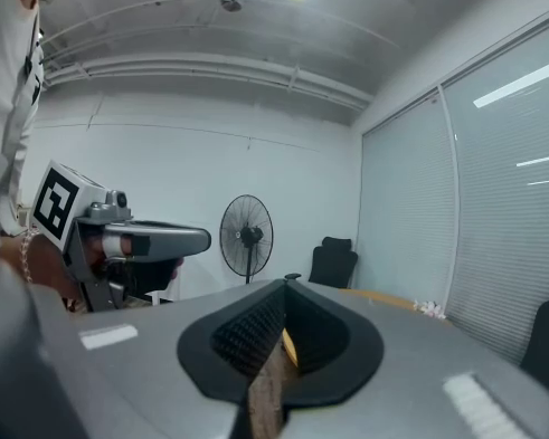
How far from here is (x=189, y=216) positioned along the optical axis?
1.879 metres

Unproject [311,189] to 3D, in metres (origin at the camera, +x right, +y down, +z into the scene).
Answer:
(0.458, -0.372, 2.036)

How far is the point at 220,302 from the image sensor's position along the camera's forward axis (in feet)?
0.252

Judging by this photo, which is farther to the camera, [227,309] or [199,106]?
[199,106]

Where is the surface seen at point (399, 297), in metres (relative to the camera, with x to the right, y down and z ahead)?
(1.000, 0.668, 1.129)

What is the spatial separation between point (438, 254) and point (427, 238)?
0.145 metres

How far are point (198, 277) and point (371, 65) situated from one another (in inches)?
136.19

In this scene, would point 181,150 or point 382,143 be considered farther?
point 181,150

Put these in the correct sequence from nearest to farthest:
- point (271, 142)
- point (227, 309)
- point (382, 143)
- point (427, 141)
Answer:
point (227, 309) < point (427, 141) < point (382, 143) < point (271, 142)

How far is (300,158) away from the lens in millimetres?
2011

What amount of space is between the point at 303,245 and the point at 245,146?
1400 mm

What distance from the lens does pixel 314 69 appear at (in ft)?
5.643

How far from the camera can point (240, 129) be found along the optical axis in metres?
1.911

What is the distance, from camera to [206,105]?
183.8cm

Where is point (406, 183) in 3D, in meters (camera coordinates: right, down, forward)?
(1.119, -0.280, 1.175)

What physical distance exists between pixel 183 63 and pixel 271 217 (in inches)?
82.09

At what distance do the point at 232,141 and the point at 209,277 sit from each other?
5.441 feet

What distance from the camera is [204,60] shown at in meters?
1.269

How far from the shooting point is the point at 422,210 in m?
1.022

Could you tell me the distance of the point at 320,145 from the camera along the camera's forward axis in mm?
2036

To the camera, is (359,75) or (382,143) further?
(359,75)

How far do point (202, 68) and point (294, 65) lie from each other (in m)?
1.075

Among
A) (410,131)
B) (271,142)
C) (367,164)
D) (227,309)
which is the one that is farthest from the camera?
(271,142)
